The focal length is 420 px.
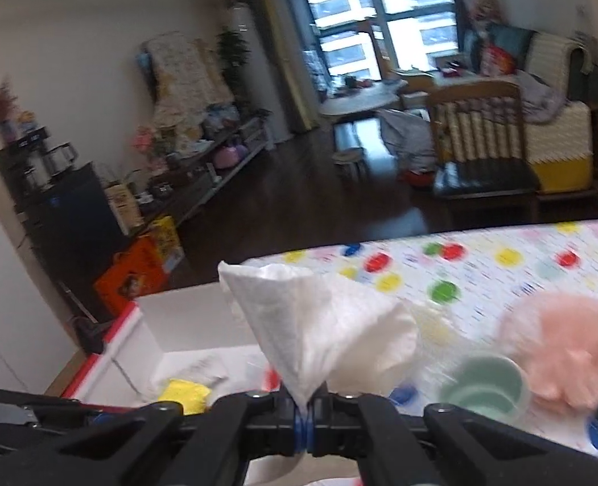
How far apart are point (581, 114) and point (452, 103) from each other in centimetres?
62.0

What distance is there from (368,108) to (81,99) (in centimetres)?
214.3

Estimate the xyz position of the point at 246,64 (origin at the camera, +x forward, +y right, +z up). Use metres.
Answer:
(4.528, -0.597, 2.041)

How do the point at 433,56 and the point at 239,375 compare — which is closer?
the point at 239,375

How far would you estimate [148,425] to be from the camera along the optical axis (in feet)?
0.256

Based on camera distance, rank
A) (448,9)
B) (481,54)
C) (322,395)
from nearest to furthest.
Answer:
(322,395), (481,54), (448,9)

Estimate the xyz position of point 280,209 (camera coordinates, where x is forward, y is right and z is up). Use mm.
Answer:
(3092, -133, 243)

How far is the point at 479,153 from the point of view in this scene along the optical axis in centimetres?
177.5

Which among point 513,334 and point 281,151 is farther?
point 281,151

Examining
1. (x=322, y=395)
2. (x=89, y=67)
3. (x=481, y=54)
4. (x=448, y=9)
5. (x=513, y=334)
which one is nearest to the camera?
(x=322, y=395)

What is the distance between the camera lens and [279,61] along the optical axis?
464.3 cm

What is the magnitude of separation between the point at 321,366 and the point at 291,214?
284.8 cm

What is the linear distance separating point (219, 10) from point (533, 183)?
432.4 centimetres

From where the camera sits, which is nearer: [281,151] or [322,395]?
[322,395]

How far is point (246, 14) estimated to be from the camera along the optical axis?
439.3 cm

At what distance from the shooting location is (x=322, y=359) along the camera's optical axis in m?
0.110

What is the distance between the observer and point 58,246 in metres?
2.116

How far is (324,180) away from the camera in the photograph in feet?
11.064

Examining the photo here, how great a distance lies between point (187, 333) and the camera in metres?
0.613

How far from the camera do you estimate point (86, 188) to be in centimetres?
225.3

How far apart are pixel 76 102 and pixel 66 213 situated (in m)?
0.997

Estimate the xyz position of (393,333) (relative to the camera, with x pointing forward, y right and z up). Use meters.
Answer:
(0.129, 0.030, -0.028)

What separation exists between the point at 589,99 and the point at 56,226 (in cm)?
280.8
